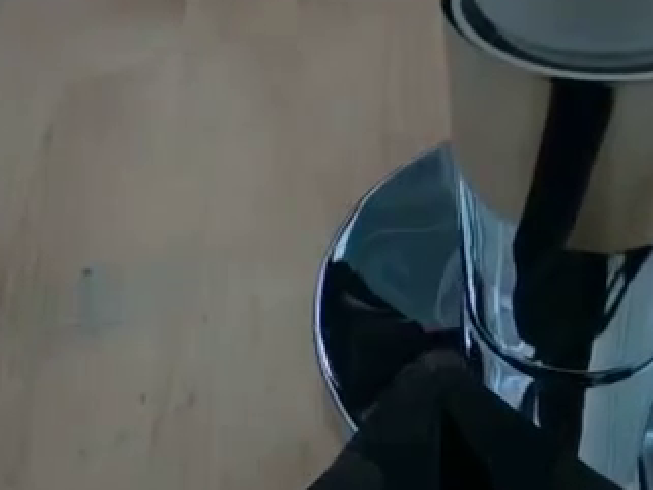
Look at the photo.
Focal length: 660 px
[INFO] est. distance pixel (169, 295) to pixel (171, 448) (centimetres): 4
[INFO] pixel (352, 43) depth (centimetres): 23
[INFO] pixel (426, 446) distance from viewpoint (centimetres): 7
[INFO] pixel (145, 163) behind pixel (171, 448) (depth) (centimetres): 7
